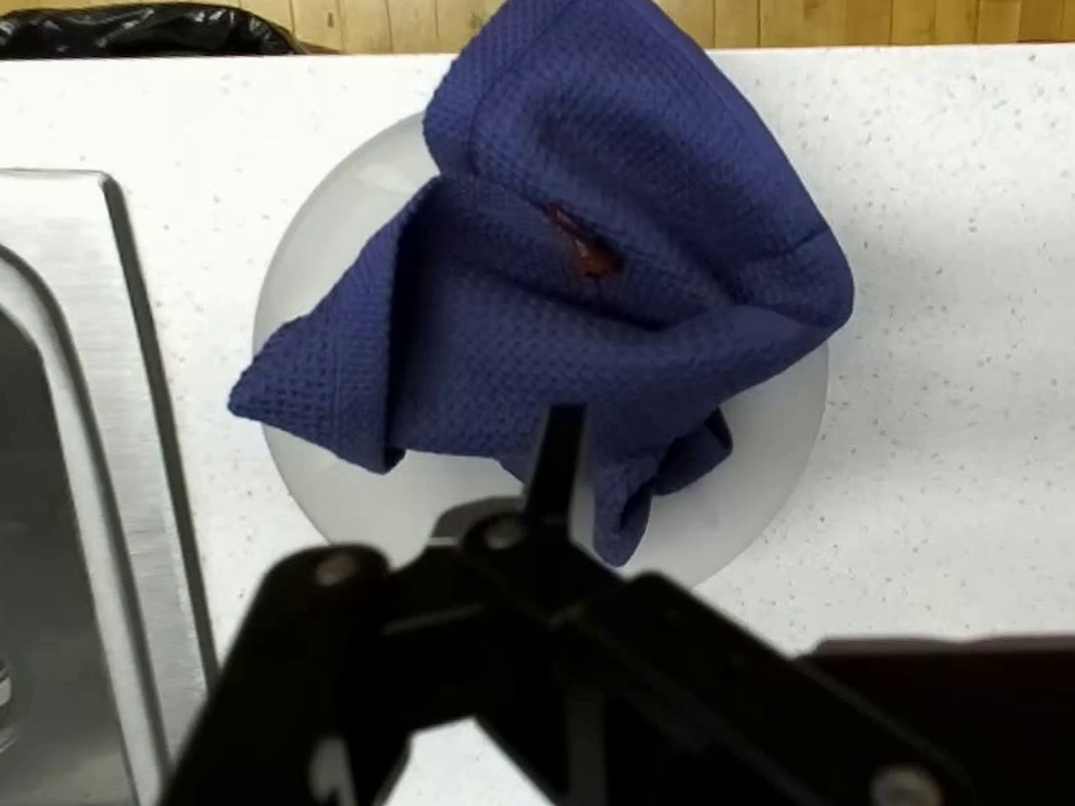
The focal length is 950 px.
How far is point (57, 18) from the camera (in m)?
0.678
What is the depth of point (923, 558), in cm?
47.3
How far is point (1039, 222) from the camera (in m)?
0.425
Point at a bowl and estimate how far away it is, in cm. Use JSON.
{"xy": [770, 454], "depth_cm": 42.1}
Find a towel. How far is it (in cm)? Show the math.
Location: (608, 352)
Opposite edges: (424, 452), (736, 91)
Apparent size = sqrt((736 - 424)^2 + (452 - 91)^2) = 477 px
Physical size: about 16.2 cm
Depth = focal length * physical size / apparent size = 950 * 16.2 / 477 = 32.3 cm
